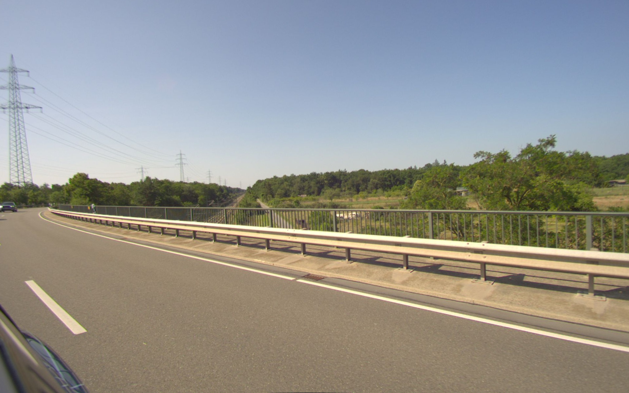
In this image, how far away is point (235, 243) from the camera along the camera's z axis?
1021cm

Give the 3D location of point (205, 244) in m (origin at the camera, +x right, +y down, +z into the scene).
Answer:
(-3.27, 1.50, 10.28)

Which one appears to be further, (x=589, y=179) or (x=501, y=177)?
(x=501, y=177)

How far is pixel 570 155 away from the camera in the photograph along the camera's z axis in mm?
10720

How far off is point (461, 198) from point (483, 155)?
3182 millimetres

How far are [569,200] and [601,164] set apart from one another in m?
1.41

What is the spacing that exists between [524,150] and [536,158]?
1.74 ft

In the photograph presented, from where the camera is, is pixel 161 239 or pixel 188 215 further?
pixel 188 215

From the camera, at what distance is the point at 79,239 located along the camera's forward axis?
13597 millimetres

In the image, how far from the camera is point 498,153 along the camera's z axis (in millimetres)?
11784

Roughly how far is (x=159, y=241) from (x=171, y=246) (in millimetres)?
1227

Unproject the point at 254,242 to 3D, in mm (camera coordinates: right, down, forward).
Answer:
(-1711, 1410, 10163)

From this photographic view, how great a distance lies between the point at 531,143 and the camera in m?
12.4

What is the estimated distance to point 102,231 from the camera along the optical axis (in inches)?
638

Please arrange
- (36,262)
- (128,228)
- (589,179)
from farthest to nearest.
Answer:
(128,228) > (589,179) > (36,262)

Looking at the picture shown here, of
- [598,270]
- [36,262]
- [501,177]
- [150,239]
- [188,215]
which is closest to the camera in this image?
[598,270]

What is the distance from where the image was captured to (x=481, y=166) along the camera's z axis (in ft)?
38.8

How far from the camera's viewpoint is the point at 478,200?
1395 centimetres

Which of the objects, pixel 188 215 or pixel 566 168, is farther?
pixel 188 215

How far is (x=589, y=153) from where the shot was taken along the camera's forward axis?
417 inches

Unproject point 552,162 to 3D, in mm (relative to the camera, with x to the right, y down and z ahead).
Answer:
(8462, -1095, 11393)

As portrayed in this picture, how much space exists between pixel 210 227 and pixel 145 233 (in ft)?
20.7

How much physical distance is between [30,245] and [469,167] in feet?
54.1
